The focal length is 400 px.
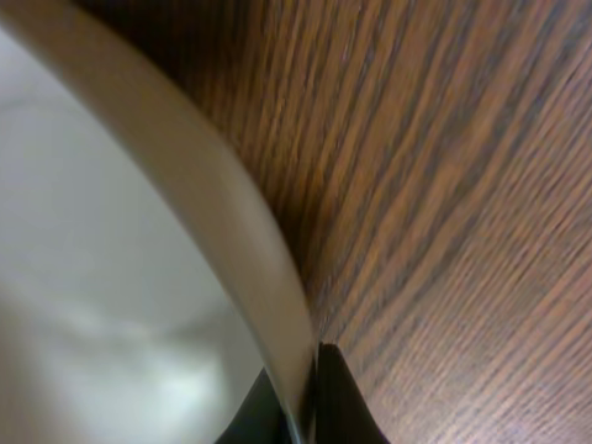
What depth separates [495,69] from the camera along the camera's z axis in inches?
2.82

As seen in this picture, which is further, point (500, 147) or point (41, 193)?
point (41, 193)

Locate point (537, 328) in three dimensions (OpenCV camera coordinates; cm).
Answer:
(5.6, 2.5, 9.3)

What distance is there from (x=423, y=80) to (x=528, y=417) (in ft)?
0.303

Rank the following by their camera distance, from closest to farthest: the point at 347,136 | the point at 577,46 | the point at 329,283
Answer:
the point at 577,46
the point at 347,136
the point at 329,283

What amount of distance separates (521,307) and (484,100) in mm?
49

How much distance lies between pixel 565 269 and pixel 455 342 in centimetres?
3.2

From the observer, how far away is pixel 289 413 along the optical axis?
0.066 m

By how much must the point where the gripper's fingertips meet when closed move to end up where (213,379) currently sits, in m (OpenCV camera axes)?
(-0.025, 0.013, 0.026)

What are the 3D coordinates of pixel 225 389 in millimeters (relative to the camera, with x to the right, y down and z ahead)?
(-21, 50, 120)

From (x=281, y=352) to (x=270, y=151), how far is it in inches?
1.85

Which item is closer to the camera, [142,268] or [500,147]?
[500,147]

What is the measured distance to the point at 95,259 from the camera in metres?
0.118

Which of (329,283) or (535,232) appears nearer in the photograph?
(535,232)

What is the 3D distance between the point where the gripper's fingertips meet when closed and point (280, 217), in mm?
37

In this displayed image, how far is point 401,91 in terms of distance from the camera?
0.258 feet

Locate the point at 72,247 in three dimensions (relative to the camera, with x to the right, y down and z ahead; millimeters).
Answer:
(-67, 8, 118)

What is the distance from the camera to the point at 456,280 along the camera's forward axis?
0.308 feet

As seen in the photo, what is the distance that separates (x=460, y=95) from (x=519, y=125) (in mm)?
12

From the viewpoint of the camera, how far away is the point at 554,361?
0.312 ft

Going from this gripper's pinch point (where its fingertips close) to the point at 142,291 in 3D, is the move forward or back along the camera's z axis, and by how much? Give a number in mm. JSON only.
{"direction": "forward", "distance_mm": 23}

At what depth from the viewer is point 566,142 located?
0.073 m

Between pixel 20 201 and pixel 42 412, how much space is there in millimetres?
76

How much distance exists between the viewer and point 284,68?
84 millimetres

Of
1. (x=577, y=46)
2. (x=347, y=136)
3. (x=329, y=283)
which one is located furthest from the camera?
(x=329, y=283)

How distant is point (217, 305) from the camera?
111 millimetres

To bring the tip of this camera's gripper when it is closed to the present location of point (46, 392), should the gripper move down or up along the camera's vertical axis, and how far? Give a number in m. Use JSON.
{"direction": "down", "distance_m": 0.024}
